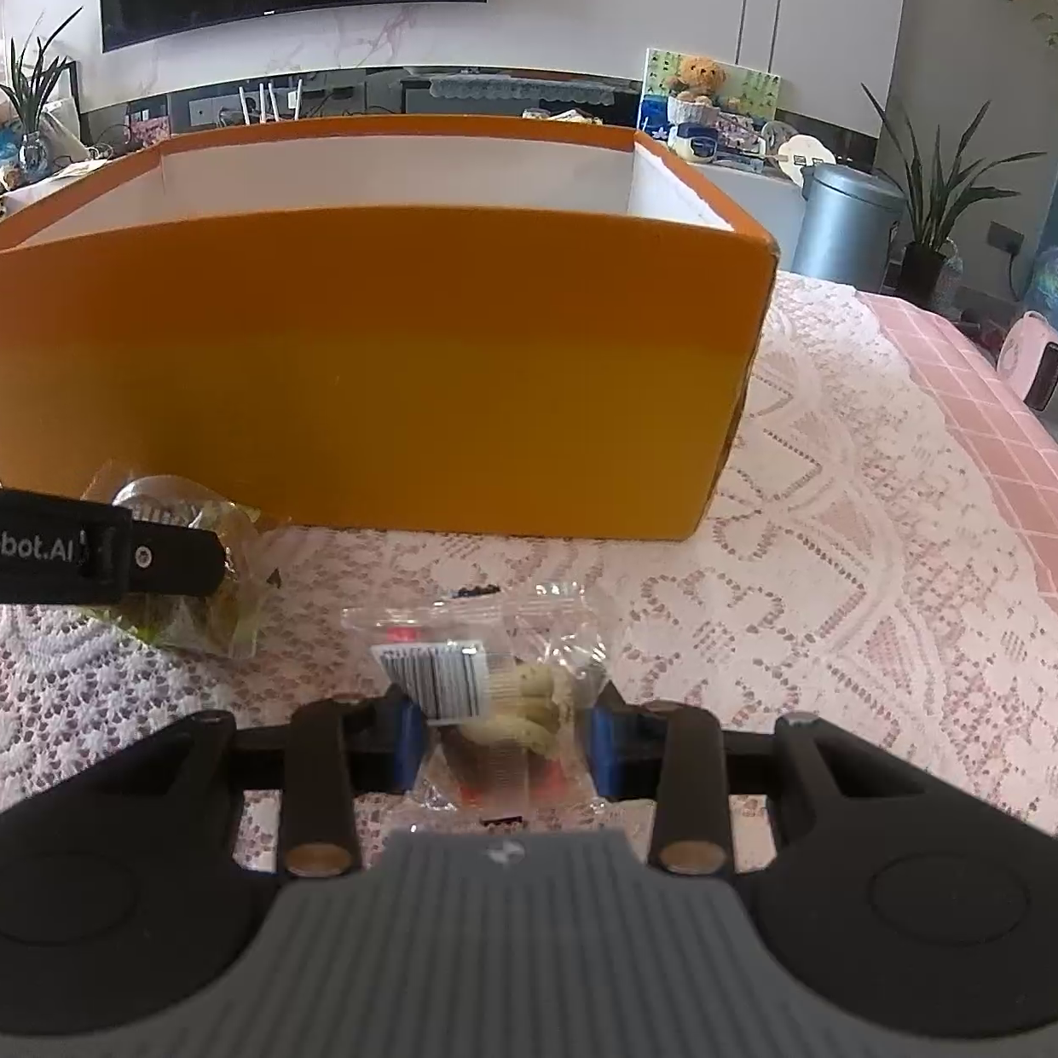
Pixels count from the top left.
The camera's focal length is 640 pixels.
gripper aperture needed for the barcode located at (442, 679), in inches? around 0.7 in
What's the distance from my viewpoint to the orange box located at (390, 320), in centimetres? around 16.9 cm
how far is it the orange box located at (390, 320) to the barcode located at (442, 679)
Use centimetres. around 10.3 cm
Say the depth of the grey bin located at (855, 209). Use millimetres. around 1198 mm
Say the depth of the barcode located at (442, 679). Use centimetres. around 11.2 cm
